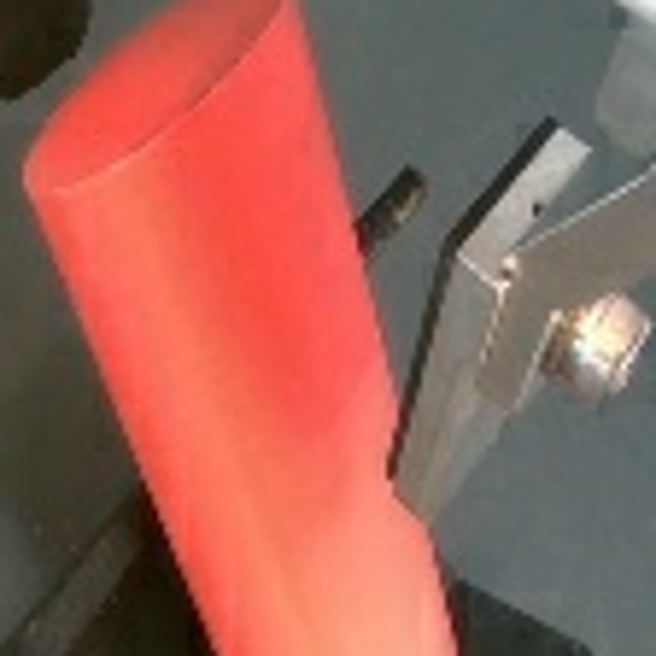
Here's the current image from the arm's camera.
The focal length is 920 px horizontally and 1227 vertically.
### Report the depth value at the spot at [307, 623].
16.5 centimetres

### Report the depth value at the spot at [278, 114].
13.8 centimetres

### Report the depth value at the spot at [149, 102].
13.4 centimetres

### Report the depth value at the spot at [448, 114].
32.2 centimetres

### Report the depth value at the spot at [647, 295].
34.4 centimetres

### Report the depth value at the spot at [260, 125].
13.5 centimetres

